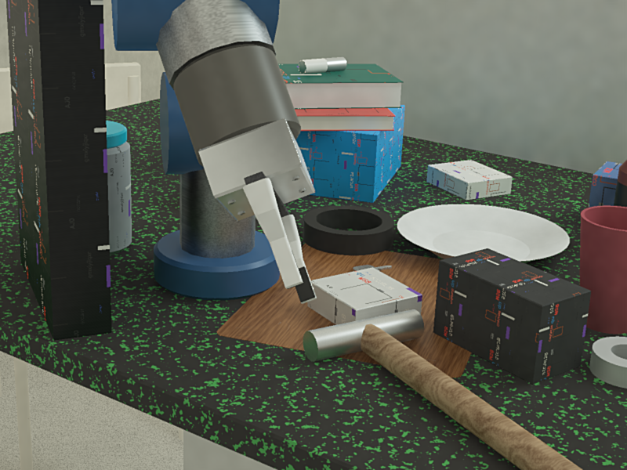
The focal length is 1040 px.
how far is the spot at (393,359) from the plate at (483,231) in real life
Round it. Don't use digits.
forty centimetres

Measure how far the spot at (208,135) and the box at (361,296) are from each other. Round it. Don't use digits.
thirty-four centimetres

How far does the battery at (322,65) sit from the hammer at (433,384)? Round it. Don't use digits.
sixty-five centimetres

